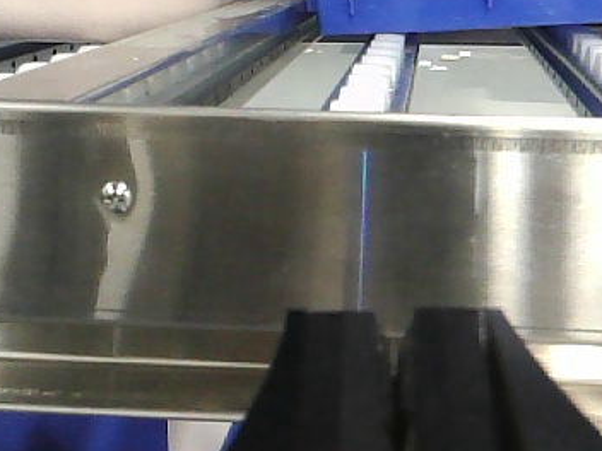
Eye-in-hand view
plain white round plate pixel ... can't see any plain white round plate
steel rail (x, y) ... (387, 228)
